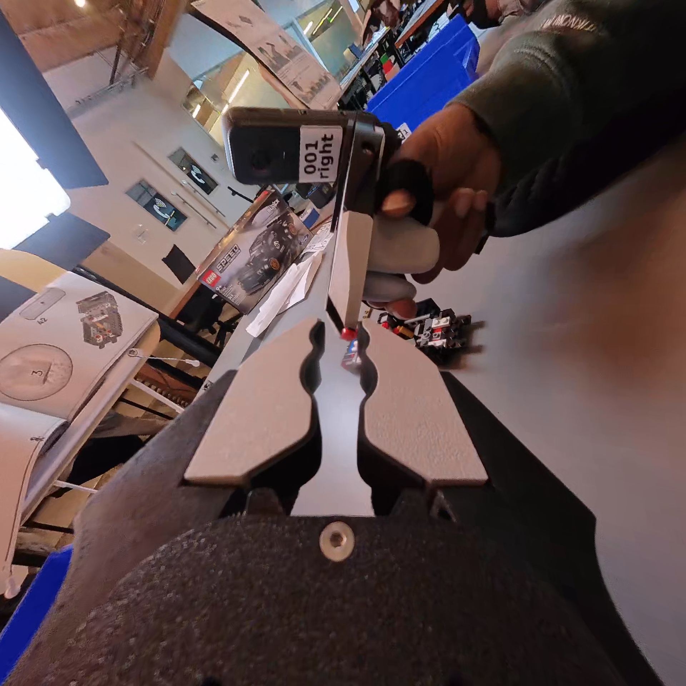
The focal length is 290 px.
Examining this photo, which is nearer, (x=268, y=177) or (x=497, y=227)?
(x=268, y=177)

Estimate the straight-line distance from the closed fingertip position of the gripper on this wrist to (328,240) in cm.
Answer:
53.3

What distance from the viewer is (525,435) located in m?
0.171

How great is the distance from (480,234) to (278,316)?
0.438 meters

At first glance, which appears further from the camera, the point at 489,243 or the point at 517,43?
the point at 489,243

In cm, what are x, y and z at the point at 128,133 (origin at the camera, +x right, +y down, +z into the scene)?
(-335.5, -328.3, 450.1)

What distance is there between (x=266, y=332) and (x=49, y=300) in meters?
0.303

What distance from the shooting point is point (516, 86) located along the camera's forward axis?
0.562ft

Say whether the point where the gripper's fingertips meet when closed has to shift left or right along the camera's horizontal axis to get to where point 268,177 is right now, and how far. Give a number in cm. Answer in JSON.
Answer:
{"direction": "left", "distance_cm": 5.4}

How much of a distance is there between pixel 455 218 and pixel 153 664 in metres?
0.213

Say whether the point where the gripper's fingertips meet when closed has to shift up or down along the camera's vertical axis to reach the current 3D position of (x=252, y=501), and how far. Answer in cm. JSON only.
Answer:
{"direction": "down", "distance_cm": 4.1}

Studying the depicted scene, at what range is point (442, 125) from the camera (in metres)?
0.175

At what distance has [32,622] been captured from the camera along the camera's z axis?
279 millimetres

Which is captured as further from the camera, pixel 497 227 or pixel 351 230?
pixel 497 227

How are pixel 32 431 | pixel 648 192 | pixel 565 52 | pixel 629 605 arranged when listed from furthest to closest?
pixel 32 431
pixel 648 192
pixel 565 52
pixel 629 605

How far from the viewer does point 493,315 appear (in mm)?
234

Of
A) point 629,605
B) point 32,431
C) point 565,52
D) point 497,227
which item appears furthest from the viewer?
point 32,431

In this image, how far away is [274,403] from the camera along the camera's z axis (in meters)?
0.081

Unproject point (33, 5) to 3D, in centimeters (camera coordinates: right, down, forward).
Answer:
(-338.7, -369.6, 315.2)

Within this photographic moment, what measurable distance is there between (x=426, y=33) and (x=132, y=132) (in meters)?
4.737

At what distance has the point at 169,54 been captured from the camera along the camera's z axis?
15.584 ft

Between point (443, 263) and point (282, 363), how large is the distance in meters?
0.147

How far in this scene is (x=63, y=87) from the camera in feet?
12.508

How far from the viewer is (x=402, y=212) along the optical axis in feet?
0.483

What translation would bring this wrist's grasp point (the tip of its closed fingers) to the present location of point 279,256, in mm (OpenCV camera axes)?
(-154, -202, 561)

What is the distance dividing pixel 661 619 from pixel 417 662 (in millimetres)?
143

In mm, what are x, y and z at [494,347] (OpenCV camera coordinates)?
(115, 3, 218)
